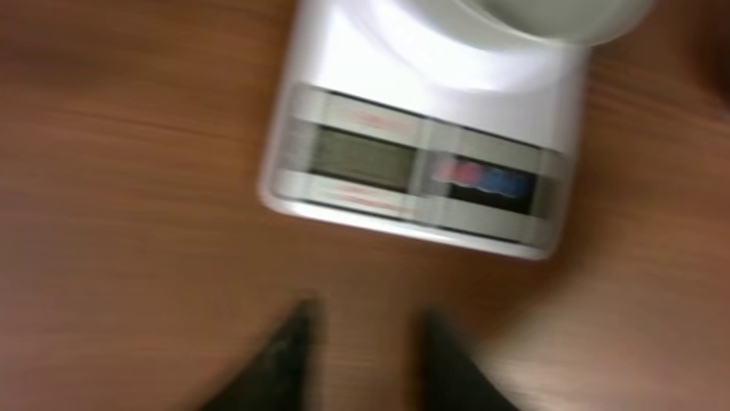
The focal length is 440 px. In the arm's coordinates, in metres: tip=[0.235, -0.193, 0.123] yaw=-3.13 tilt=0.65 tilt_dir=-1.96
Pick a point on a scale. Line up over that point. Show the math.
Scale: pixel (422, 152)
Going straight down, the gripper lands at: (296, 267)
Gap right in the picture ≈ 0.060 m
Gap up in the picture ≈ 0.059 m
Picture right, in the arm's axes = (cos(yaw), sin(yaw)) = (cos(-3.13), sin(-3.13)) = (-1.000, -0.012)
Picture up, in the arm's axes = (-sin(yaw), cos(yaw)) = (0.012, -1.000)
Move = gap right × picture right + gap up × picture up = 0.060 × (-1.000, -0.012) + 0.059 × (0.012, -1.000) = (-0.059, -0.060) m
Target = tip + move = (0.235, -0.193) + (-0.059, -0.060) = (0.176, -0.253) m
Distance to move = √((-0.059)² + (-0.060)²) = 0.084 m
Lined up already (within 0.02 m)? 0.084 ≥ 0.02, so no
